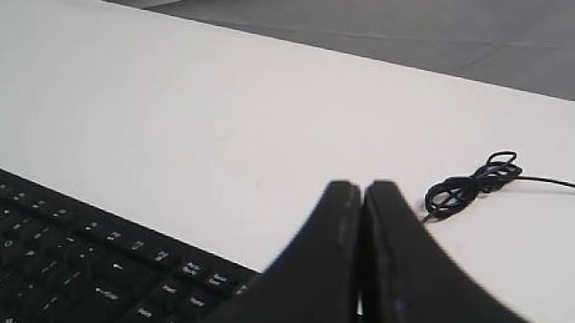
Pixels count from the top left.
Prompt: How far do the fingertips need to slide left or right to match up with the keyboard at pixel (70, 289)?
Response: Left by 15.8 cm.

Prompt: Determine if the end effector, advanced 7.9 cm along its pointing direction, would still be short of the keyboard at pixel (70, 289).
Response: Yes.

